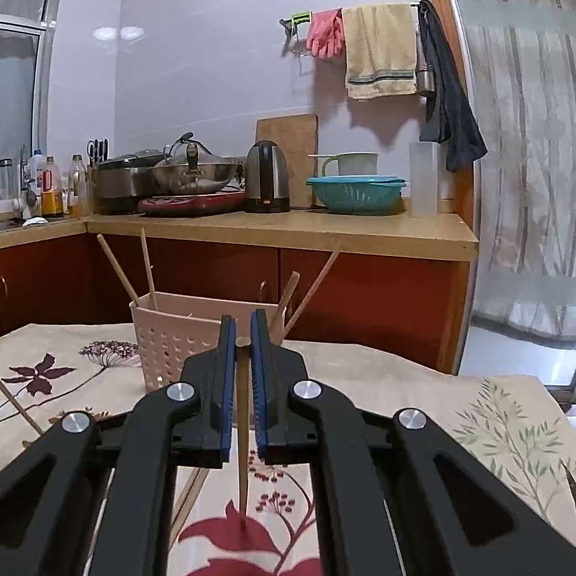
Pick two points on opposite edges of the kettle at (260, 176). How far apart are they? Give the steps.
Actual size ≈ 13.7 cm
Opposite edges: (245, 176), (288, 176)
Size in the image = 288 - 245 = 43 px
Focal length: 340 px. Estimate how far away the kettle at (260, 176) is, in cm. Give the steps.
Distance = focal length × actual size / size in the image = 340 × 13.7 / 43 = 108.3 cm
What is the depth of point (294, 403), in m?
0.07
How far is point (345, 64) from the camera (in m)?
1.09
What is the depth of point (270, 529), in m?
0.22
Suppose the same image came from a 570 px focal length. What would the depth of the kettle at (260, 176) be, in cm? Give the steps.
Distance = focal length × actual size / size in the image = 570 × 13.7 / 43 = 181.6 cm
